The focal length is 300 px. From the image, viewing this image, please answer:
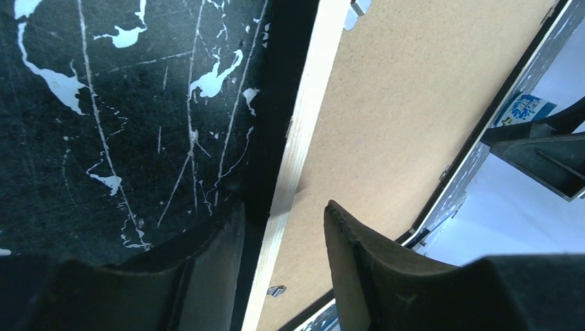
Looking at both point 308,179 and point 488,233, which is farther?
point 488,233

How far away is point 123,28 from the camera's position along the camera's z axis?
7.6 cm

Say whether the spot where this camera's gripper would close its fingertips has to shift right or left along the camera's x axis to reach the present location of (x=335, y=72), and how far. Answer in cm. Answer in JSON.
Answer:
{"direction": "right", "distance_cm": 2.3}

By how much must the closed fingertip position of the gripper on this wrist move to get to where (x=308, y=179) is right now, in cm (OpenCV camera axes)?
(1.4, -1.2, 1.3)

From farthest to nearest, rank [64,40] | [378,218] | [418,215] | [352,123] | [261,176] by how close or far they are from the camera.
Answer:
[418,215] > [378,218] > [352,123] > [261,176] > [64,40]

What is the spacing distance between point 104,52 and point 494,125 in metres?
0.57

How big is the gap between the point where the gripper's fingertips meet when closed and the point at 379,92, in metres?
0.08

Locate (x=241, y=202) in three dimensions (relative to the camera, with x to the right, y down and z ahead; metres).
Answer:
(-0.021, 0.016, 0.141)

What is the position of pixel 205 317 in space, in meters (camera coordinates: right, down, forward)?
(-0.022, 0.041, 0.081)

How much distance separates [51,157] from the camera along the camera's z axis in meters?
0.08

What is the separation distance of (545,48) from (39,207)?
22.47 inches

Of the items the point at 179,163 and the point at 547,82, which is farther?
the point at 547,82

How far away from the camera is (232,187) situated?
140 millimetres

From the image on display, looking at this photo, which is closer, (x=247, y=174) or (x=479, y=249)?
(x=247, y=174)

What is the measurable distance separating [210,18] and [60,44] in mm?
39

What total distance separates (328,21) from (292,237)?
0.431 ft

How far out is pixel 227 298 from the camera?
0.11m

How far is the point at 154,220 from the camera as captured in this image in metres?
0.12

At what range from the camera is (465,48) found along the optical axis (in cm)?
20.5

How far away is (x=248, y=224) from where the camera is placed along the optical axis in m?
0.15

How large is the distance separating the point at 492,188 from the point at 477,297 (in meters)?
0.81

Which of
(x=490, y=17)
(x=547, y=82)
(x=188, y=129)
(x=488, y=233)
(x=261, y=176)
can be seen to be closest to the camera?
(x=188, y=129)

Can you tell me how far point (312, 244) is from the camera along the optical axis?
8.63 inches

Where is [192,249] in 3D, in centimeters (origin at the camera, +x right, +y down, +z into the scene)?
(-2.6, 2.2, 8.2)

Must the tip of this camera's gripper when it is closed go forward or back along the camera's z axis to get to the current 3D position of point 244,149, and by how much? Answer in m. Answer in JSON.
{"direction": "back", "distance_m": 0.019}

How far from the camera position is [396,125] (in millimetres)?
198

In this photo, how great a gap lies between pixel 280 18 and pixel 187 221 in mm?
91
